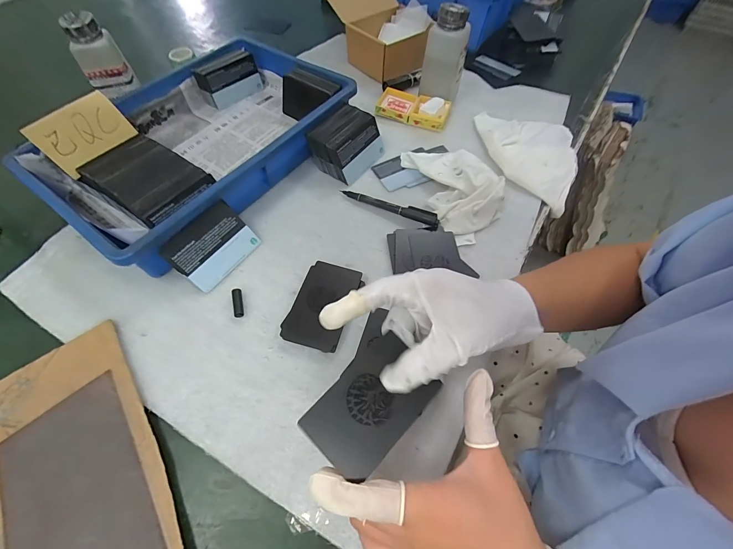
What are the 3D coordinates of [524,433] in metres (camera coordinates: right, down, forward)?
(0.170, 0.172, 0.355)

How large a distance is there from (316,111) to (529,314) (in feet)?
1.143

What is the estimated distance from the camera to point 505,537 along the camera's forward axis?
0.187 m

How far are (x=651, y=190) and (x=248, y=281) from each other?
6.474 ft

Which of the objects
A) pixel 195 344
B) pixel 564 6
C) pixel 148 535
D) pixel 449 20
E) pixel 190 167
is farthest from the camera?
pixel 564 6

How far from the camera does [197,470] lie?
0.276 m

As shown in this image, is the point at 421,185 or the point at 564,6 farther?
the point at 564,6

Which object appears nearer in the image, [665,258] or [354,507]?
[354,507]

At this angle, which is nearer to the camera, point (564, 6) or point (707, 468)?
point (707, 468)

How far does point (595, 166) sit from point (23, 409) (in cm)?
136.8

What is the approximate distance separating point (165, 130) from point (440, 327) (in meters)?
0.501

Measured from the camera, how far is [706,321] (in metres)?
0.216

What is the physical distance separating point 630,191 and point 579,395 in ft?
5.823

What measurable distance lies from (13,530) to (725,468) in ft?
1.570

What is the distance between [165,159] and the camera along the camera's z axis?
0.395 metres

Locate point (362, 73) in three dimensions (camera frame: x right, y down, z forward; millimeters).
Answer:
(-6, -349, 570)

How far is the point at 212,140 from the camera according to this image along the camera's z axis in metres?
0.478

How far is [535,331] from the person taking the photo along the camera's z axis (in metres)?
0.245

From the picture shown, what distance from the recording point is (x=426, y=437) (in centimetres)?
28.8

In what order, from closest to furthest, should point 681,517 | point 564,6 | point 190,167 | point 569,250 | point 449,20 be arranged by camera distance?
point 681,517 < point 190,167 < point 449,20 < point 564,6 < point 569,250

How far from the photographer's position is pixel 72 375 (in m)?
0.304

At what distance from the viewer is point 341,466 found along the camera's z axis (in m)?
0.199

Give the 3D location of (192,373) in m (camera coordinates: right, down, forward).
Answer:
(-0.164, 0.094, 0.310)
